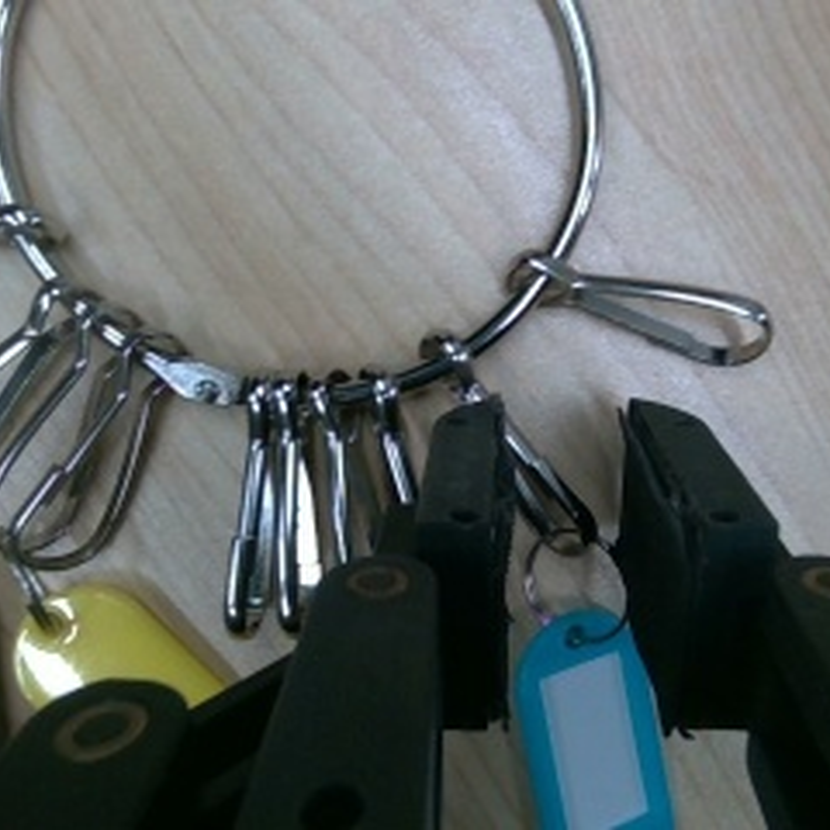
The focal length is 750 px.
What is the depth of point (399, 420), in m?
0.11
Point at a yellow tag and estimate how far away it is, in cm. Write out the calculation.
Position in the image: (105, 644)
Opposite edges: (15, 647), (180, 643)
Apparent size = √((180 − 15)² + (647 − 643)²) = 165 px
True size ≈ 2.4 cm
Depth = focal length × true size ÷ apparent size = 750 × 2.4 ÷ 165 = 10.9 cm
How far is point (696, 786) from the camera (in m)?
0.12
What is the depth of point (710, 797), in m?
0.12
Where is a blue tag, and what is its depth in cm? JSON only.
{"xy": [586, 696], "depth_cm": 11.0}
